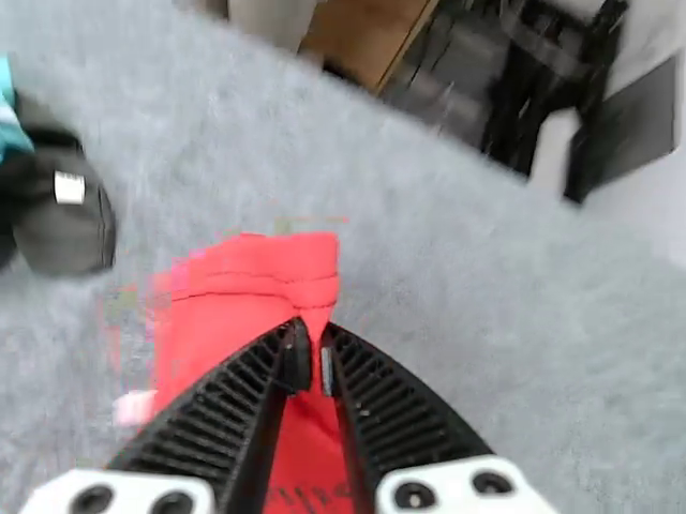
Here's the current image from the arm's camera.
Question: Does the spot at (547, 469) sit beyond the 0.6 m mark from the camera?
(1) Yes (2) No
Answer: 2

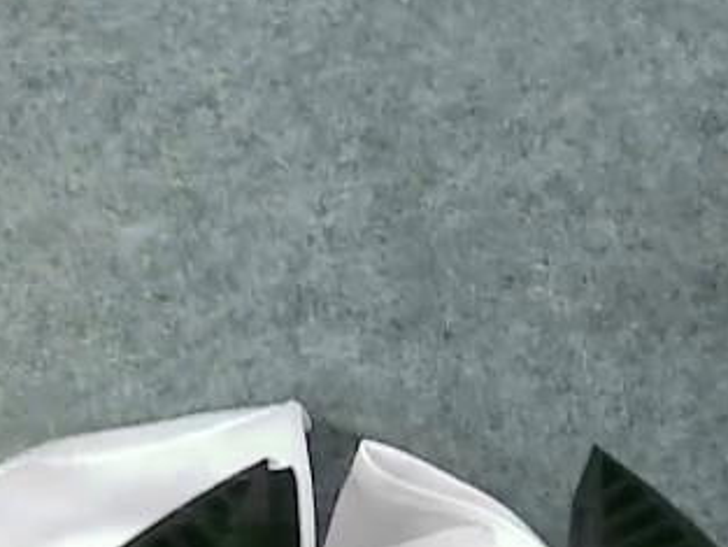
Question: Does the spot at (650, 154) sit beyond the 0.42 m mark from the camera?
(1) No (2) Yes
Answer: 1

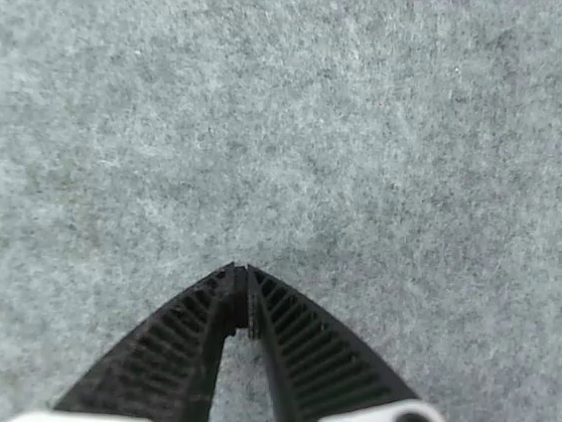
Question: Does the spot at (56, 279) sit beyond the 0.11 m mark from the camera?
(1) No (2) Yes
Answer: 2

